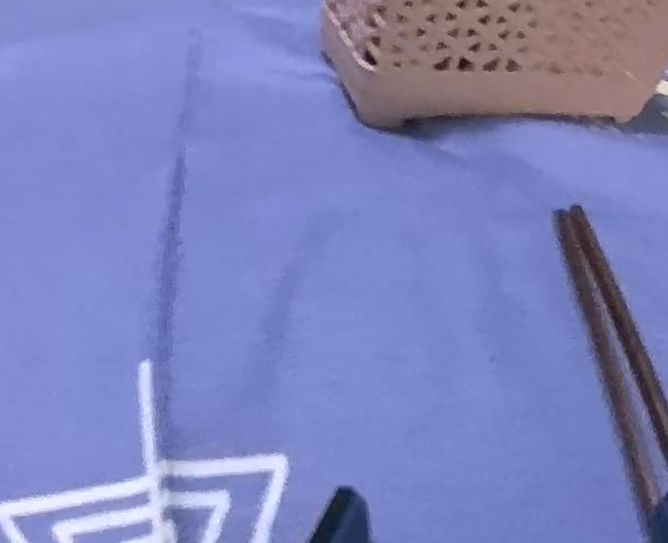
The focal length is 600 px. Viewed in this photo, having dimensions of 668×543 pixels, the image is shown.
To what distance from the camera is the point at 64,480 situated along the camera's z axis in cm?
14.1

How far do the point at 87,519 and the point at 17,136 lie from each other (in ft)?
0.55

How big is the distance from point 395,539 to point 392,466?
0.02 m

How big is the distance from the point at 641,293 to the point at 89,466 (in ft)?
0.62

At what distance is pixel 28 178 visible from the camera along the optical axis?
212mm

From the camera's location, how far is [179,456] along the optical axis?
148 mm

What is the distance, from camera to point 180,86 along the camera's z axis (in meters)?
0.25

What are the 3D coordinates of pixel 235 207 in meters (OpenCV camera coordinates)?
(-0.035, -0.022, 0.207)

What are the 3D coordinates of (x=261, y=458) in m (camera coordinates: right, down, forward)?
(-0.020, 0.047, 0.149)

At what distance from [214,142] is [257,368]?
102 mm

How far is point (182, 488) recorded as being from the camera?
0.14m

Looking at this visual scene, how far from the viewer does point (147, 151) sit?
224 millimetres

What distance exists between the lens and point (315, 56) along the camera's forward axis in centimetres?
28.0

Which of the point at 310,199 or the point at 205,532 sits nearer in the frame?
the point at 205,532

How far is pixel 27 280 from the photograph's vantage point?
0.18m

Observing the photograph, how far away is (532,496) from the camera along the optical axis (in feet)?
0.48

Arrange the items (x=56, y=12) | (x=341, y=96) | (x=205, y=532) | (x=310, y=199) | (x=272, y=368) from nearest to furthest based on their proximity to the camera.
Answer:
1. (x=205, y=532)
2. (x=272, y=368)
3. (x=310, y=199)
4. (x=341, y=96)
5. (x=56, y=12)

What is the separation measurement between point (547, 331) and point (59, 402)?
15.0 centimetres

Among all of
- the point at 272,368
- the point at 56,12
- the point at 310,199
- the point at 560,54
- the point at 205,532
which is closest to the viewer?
the point at 205,532

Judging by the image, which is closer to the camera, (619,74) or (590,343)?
(590,343)

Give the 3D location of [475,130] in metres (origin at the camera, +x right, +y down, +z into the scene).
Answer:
(0.058, -0.061, 0.248)

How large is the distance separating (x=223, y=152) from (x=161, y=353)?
8.9cm

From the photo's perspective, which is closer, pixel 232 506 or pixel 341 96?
pixel 232 506
